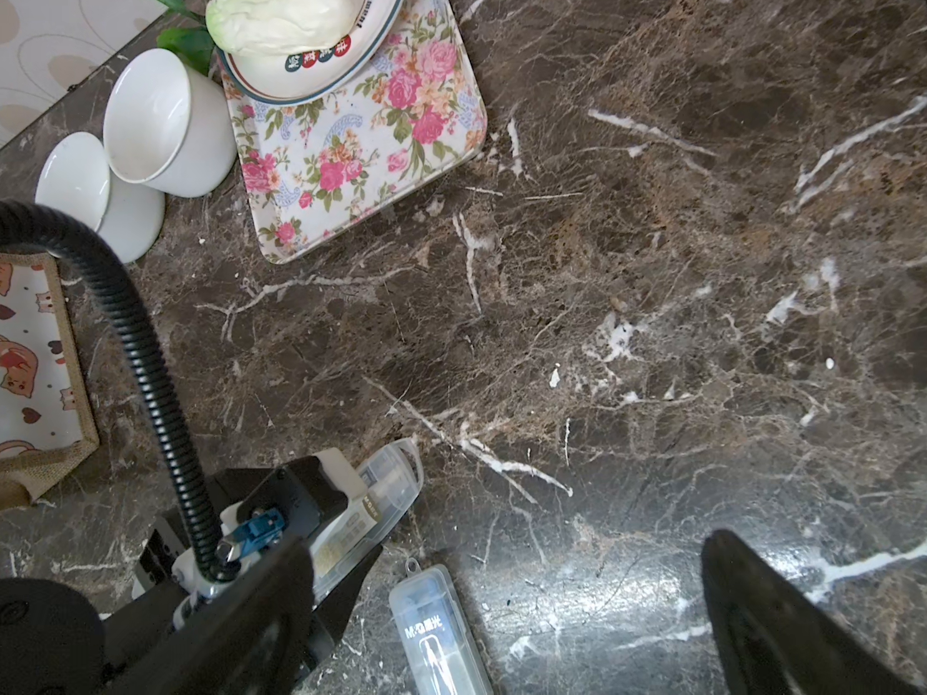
Judging by the camera view, is the pale vegetable within 20cm of the gripper's fingertips, straight-line? True or false?

false

To back the gripper away from the plate seen at <294, 79> along the image's horizontal axis, should it move left or right?

right

